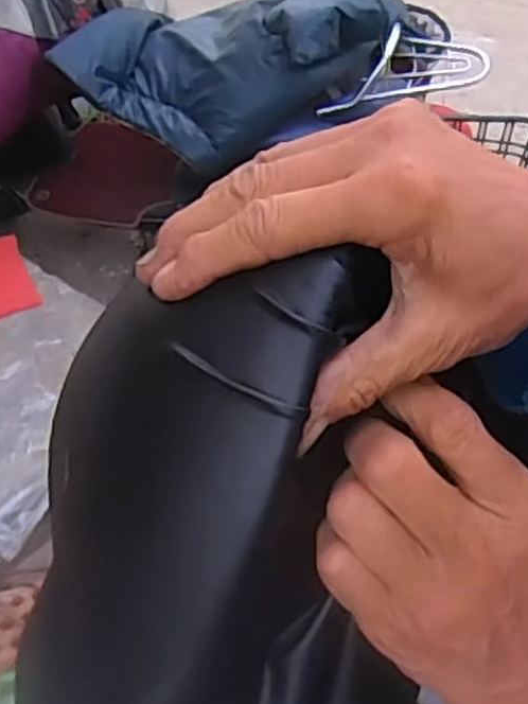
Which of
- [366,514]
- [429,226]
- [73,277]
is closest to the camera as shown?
[429,226]

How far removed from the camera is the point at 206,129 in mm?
1682

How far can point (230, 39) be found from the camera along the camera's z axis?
166.4cm

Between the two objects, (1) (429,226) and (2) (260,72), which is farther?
(2) (260,72)

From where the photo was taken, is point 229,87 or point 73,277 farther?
point 73,277

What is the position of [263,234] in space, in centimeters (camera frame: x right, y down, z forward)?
(0.1, -4.0, 25.3)

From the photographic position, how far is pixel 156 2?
1.99 meters

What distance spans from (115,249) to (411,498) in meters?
2.32

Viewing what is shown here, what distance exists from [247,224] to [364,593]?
13.6 centimetres

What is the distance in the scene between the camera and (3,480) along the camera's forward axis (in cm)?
133.1

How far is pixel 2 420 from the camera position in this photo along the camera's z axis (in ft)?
4.65

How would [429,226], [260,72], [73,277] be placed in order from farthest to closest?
[73,277] > [260,72] > [429,226]

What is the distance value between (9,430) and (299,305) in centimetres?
124.1

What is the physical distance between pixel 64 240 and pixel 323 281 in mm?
2351

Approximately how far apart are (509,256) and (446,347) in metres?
0.04

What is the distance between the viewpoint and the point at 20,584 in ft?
4.15

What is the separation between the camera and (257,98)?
5.277ft

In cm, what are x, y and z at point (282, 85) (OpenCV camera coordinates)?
(4.3, -57.6, 158.7)

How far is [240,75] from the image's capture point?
5.322ft

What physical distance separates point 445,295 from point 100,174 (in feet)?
7.37

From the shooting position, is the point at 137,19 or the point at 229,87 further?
the point at 137,19

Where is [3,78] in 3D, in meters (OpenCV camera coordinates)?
(-0.549, -0.595, 1.660)

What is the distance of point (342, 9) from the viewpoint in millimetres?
1517
